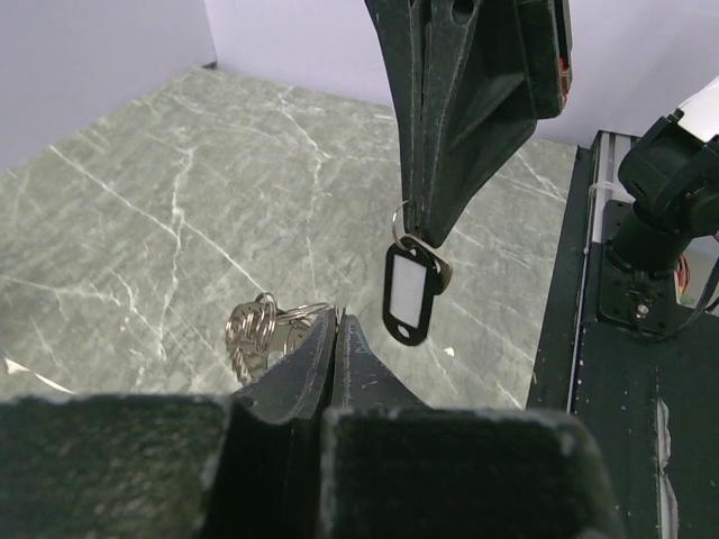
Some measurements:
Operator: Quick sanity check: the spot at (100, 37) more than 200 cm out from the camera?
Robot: no
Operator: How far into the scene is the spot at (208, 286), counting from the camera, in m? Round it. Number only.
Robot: 0.45
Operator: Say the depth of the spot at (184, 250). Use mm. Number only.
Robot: 486
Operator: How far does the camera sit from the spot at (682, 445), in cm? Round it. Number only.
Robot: 33
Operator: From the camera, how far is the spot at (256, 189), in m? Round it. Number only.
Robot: 0.57
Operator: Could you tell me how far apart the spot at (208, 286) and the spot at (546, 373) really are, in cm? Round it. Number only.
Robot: 33
